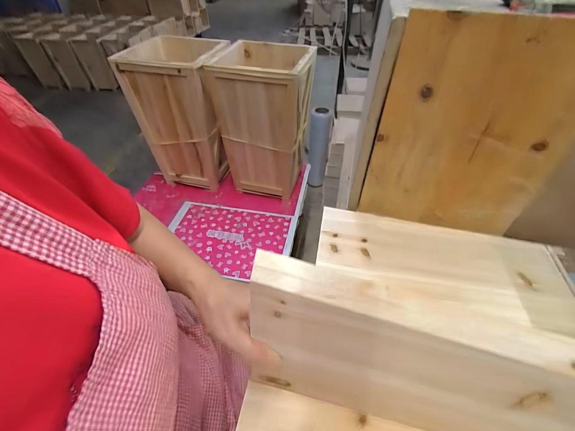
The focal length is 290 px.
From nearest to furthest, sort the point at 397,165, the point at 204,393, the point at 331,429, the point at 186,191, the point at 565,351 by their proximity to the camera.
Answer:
the point at 565,351 < the point at 331,429 < the point at 204,393 < the point at 397,165 < the point at 186,191

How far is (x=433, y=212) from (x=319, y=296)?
436 millimetres

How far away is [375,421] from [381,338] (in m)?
0.182

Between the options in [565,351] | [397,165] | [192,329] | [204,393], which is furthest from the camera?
[397,165]

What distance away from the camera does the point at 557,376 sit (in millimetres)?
212

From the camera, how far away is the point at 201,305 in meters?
0.302

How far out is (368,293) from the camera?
220 mm

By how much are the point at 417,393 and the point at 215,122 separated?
0.832m

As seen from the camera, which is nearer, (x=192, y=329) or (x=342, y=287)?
(x=342, y=287)

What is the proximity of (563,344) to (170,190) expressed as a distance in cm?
109.7

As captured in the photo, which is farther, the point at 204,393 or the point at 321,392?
the point at 204,393

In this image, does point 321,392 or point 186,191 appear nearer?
point 321,392

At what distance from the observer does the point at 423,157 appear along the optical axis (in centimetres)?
50.3

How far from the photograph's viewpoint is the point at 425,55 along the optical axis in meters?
0.404

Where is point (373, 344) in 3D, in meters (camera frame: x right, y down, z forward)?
(0.074, 0.111, 0.249)

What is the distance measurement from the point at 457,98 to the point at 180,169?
873mm

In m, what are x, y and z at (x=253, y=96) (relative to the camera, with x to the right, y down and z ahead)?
(-0.092, -0.324, 0.787)

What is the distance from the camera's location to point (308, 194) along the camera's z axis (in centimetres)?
173.3

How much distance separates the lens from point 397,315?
0.218 metres

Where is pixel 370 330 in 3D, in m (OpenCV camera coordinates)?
(0.067, 0.093, 0.234)

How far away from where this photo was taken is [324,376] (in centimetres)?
32.1

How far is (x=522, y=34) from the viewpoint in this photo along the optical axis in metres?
0.364

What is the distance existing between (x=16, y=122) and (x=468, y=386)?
41.7cm
